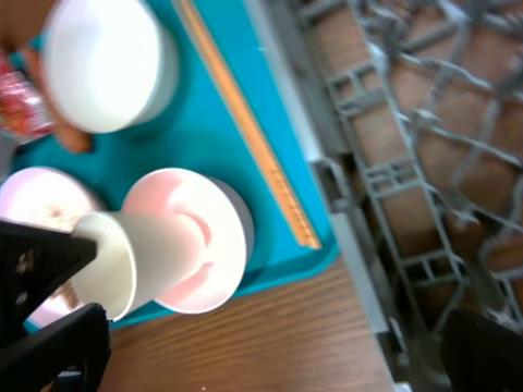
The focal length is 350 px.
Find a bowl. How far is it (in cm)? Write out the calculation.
Location: (109, 49)
Opposite edges: (45, 66), (178, 66)
Span in pixels = 178 − 45 = 133 px
Physical span ≈ 11.9 cm
Depth = focal length × physical span / span in pixels = 350 × 11.9 / 133 = 31.3 cm
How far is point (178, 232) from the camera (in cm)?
27.8
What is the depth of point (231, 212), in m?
0.29
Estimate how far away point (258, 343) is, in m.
0.33
